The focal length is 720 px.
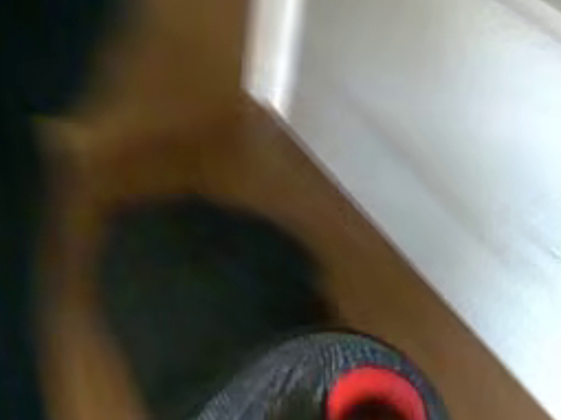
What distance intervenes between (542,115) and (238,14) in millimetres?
514

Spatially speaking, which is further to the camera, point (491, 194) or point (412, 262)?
point (412, 262)

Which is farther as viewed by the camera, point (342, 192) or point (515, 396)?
point (342, 192)

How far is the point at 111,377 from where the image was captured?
28.46 inches

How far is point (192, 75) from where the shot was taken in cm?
102.4

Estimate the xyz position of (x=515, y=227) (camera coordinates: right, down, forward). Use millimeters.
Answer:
(235, 17, 700)

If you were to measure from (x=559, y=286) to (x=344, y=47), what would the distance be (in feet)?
1.24

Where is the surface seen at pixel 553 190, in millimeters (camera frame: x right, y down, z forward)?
(252, -18, 641)

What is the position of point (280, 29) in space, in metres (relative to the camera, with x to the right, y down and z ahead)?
(0.001, -0.247, 0.965)

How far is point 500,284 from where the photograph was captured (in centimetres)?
74.6

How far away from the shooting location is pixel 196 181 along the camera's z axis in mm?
947

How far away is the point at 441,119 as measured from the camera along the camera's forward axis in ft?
2.44

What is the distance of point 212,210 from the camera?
31.15 inches

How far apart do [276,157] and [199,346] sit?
380mm

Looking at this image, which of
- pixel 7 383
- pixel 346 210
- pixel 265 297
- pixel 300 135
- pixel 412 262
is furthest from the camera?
pixel 300 135

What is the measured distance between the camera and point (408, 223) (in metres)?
0.85

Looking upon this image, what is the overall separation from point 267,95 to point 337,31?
0.22 m

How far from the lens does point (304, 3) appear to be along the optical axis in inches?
35.15

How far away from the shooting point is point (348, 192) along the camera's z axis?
3.099 ft

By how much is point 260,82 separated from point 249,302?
1.446 ft

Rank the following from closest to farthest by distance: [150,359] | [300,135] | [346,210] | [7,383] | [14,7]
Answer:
[14,7] → [7,383] → [150,359] → [346,210] → [300,135]

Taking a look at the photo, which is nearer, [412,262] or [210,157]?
[412,262]

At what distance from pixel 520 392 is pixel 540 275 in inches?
5.49
